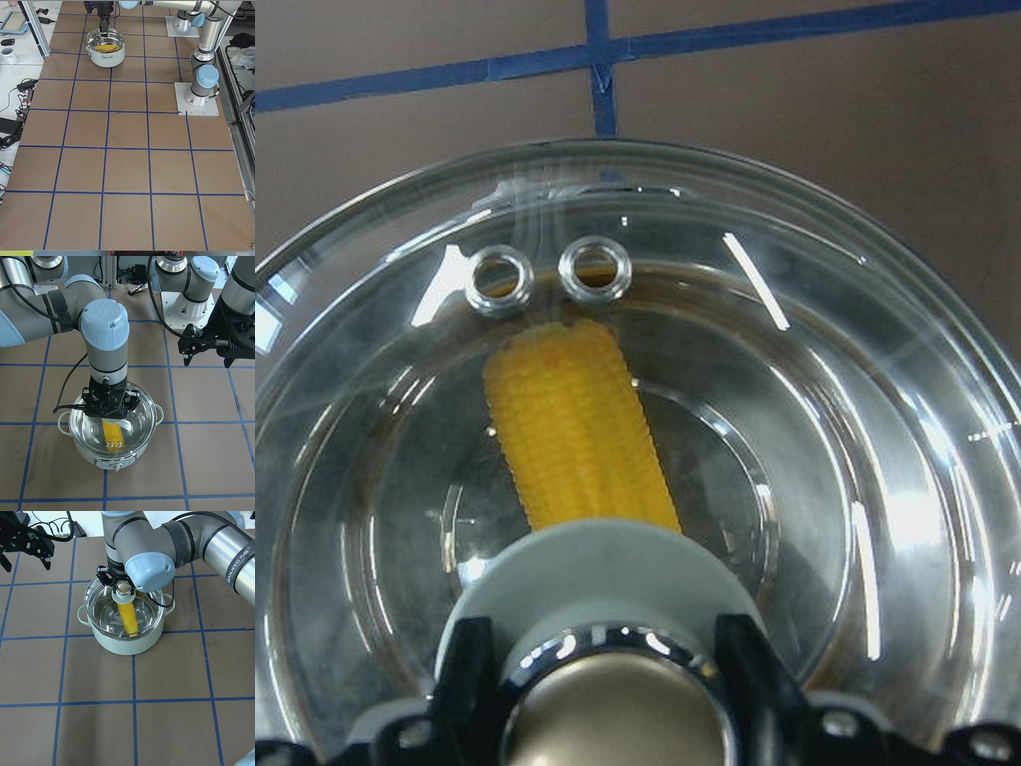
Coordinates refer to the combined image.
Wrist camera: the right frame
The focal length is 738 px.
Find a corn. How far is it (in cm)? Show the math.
Location: (568, 430)
Opposite edges: (508, 462), (646, 417)
Size in the image = √((646 - 508)² + (462 - 417)²) = 145 px
Physical size ≈ 4.9 cm
Depth = focal length × physical size / size in the image = 738 × 4.9 / 145 = 24.9 cm
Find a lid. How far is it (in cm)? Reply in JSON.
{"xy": [273, 479], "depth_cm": 21.6}
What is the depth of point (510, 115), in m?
0.330
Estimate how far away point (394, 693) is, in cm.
26.0
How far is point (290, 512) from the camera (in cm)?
22.5
